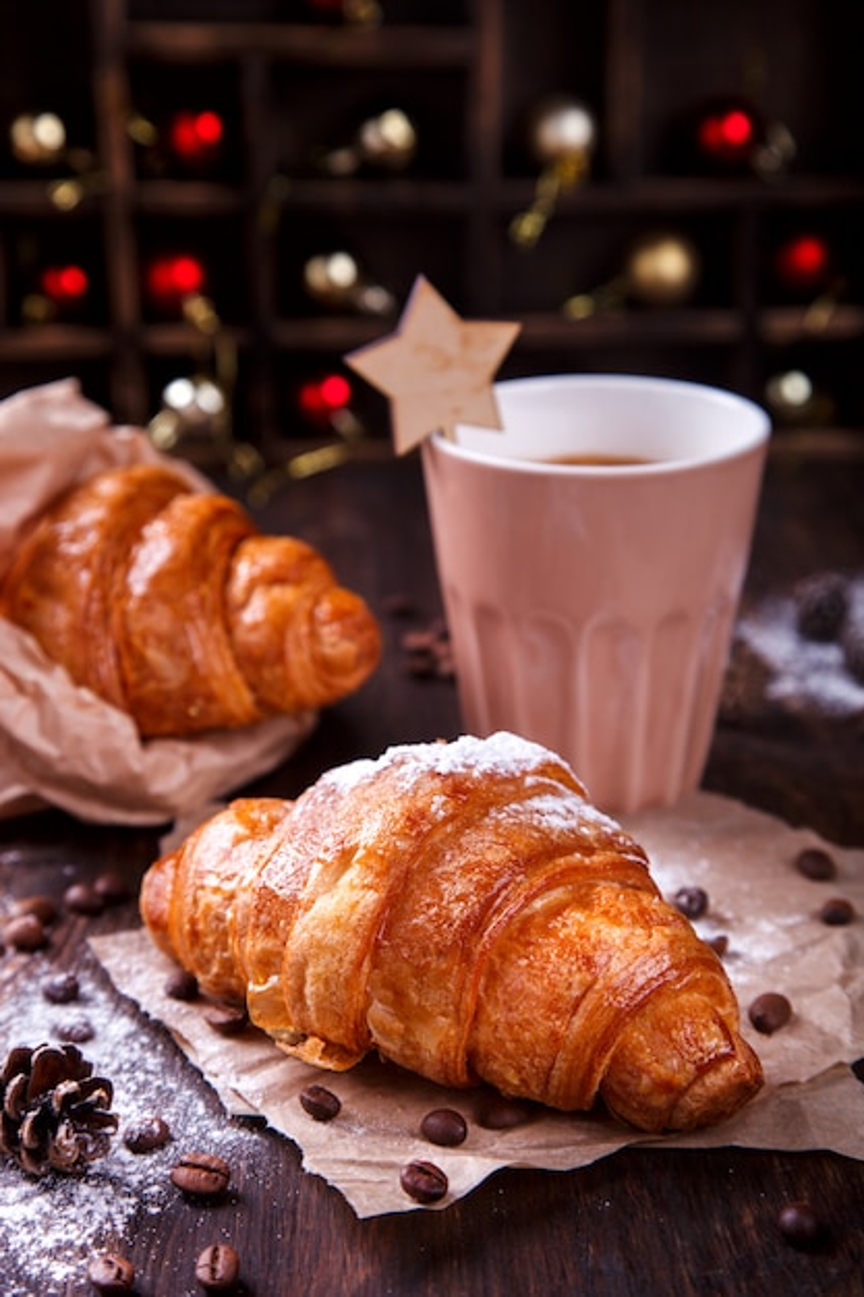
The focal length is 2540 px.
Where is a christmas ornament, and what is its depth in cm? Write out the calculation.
Position in the image: (436, 367)
Edge pixels: (396, 452), (463, 320)
Size in the image = √((463 - 396)² + (452 - 320)²) = 148 px
True size ≈ 3.7 cm
Distance = focal length × true size / size in the image = 2540 × 3.7 / 148 = 63.5 cm
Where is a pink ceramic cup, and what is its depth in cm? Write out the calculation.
Position in the image: (597, 570)
Edge pixels: (601, 376), (601, 806)
Size in the image = 806 - 376 = 430 px
True size ≈ 10.8 cm
Distance = focal length × true size / size in the image = 2540 × 10.8 / 430 = 63.8 cm
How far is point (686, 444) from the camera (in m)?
0.658
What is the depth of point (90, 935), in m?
0.603
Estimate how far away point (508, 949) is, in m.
0.520
